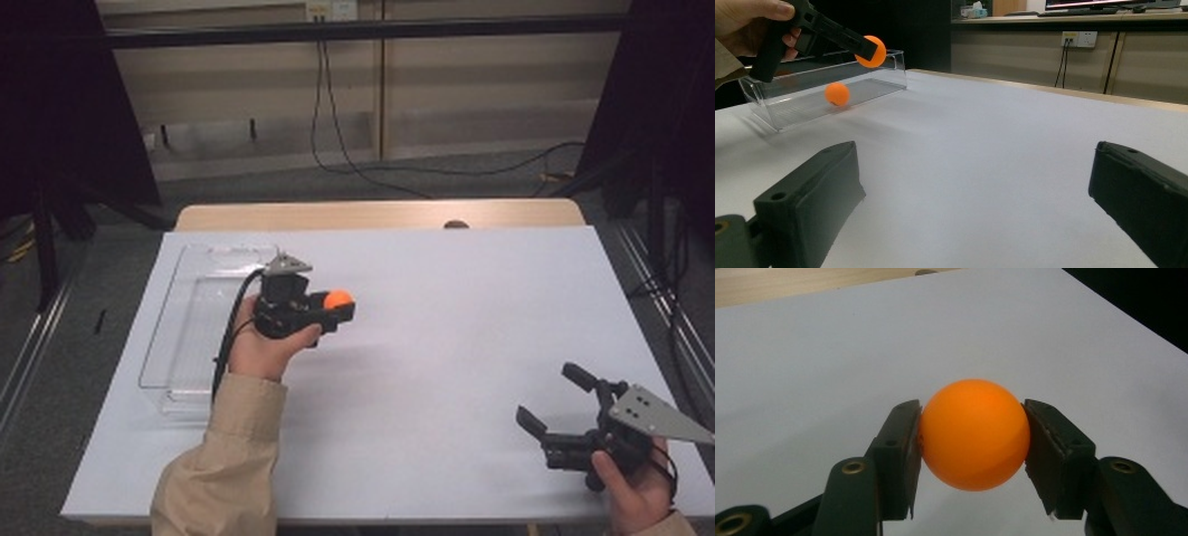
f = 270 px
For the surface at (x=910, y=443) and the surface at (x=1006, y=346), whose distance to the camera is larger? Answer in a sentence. The surface at (x=1006, y=346) is the farther one.
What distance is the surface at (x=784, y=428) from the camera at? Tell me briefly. Looks like 186 mm.
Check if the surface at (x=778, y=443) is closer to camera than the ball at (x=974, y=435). nope
